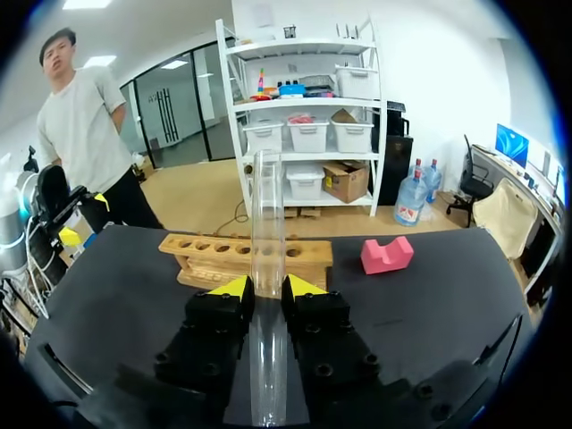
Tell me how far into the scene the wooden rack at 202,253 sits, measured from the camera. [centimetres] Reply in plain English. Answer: The distance from the camera to the wooden rack at 202,253 is 22.5 centimetres.
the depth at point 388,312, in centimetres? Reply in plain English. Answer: Measured from the camera, point 388,312 is 20.0 centimetres away.
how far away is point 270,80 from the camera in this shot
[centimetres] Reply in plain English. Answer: The estimated depth of point 270,80 from the camera is 146.1 centimetres.
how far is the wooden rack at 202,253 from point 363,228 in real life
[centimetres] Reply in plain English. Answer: The distance of point 363,228 from the wooden rack at 202,253 is about 147.6 centimetres.
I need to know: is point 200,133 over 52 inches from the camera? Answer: Yes
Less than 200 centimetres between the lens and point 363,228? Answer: Yes
